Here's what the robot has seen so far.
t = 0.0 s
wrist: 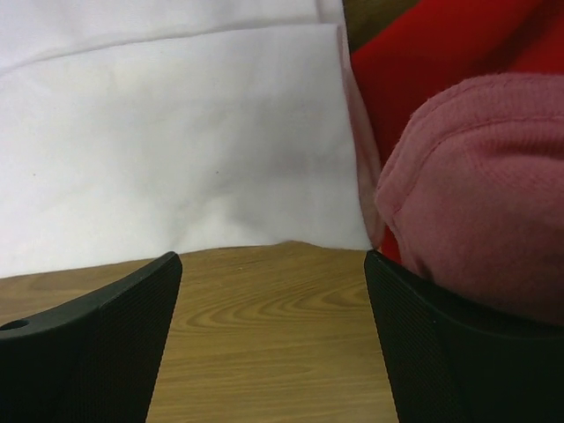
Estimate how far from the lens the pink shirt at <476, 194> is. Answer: The camera is 9.5 centimeters from the pink shirt at <476, 194>.
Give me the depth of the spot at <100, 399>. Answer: 8.7 centimeters, roughly.
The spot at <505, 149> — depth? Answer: The depth is 9.5 centimeters.
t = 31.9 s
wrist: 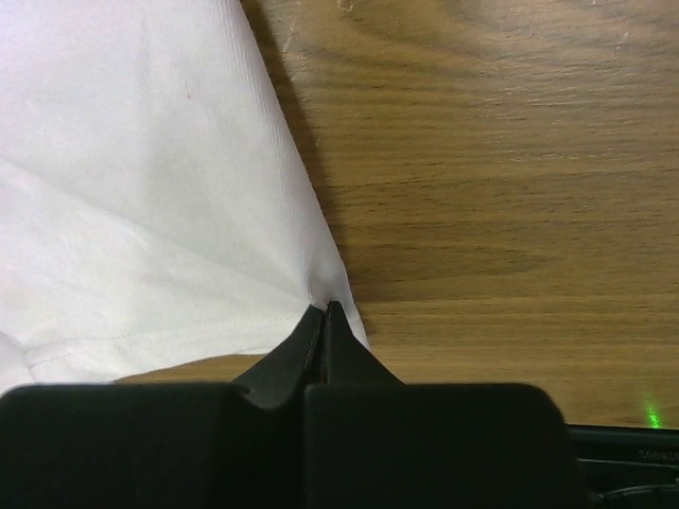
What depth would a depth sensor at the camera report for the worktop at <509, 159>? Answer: 10.5 centimeters or so.
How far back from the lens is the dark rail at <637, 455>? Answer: 20.7 centimeters.
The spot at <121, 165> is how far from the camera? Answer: It's roughly 11.6 centimeters from the lens.
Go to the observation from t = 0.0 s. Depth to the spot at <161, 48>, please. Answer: It's 14.0 centimeters away.
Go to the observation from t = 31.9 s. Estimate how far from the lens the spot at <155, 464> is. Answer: The camera is 3.0 centimeters from the spot at <155, 464>.
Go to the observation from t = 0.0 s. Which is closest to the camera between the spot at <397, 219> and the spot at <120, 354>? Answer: Should be the spot at <120, 354>.
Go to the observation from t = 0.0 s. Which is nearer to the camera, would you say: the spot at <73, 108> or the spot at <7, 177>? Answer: Looks like the spot at <73, 108>.
